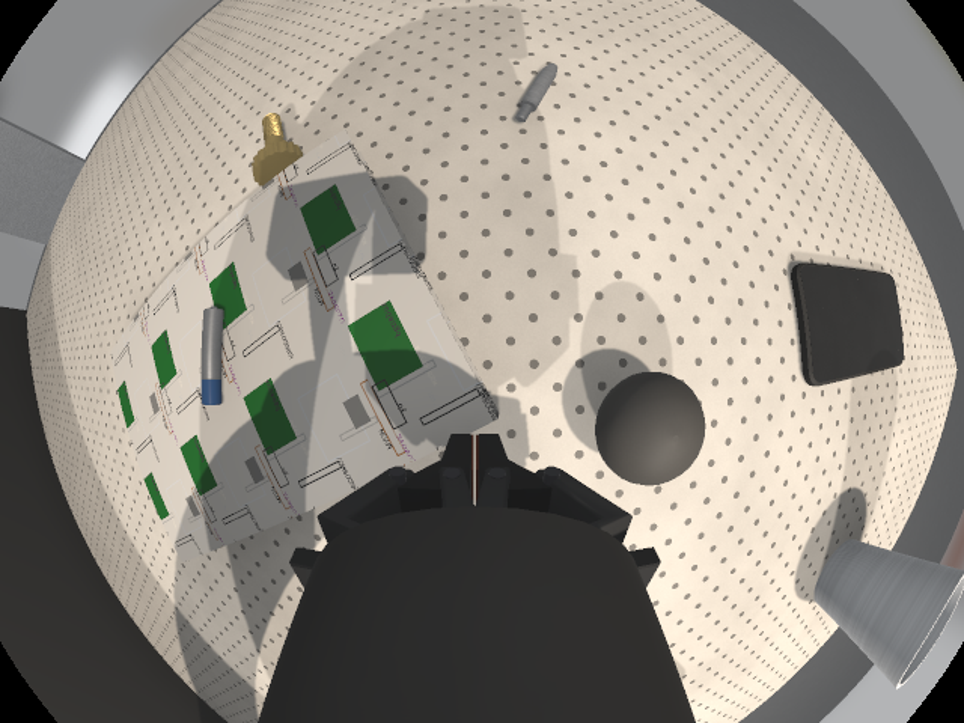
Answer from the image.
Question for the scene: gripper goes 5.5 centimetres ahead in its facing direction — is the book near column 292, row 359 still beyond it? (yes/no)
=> No
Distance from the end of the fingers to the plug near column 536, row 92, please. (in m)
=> approx 0.176 metres
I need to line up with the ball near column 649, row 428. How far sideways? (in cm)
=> Just about 5.5 centimetres to the right.
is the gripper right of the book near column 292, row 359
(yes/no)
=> Yes
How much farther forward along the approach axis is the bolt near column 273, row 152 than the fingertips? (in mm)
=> Roughly 59 millimetres.
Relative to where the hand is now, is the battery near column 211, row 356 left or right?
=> Pretty sure it's left.
